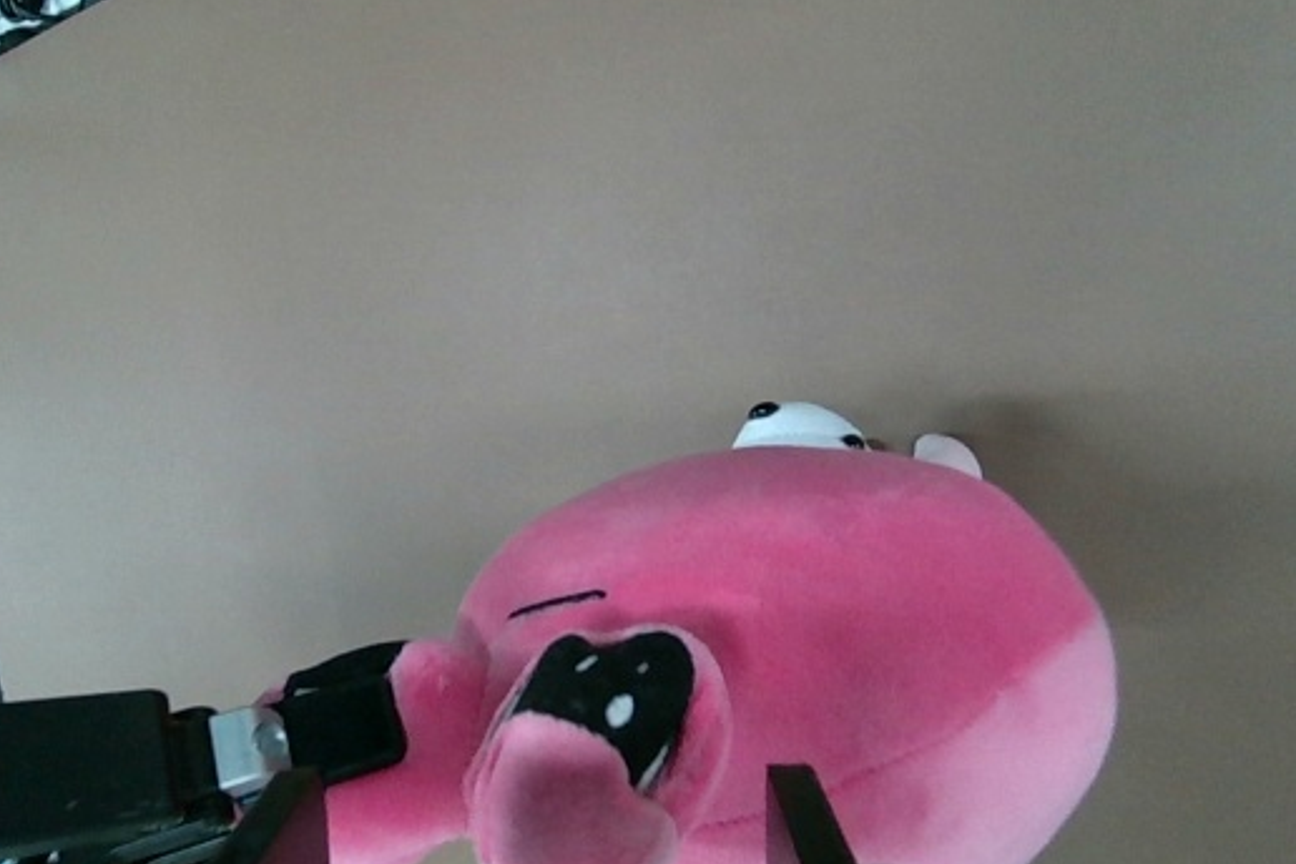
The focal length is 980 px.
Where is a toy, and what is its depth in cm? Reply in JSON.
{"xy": [799, 594], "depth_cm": 20.5}
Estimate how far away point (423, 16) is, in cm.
69.8
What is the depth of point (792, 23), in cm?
54.3
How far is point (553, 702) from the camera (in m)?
0.188
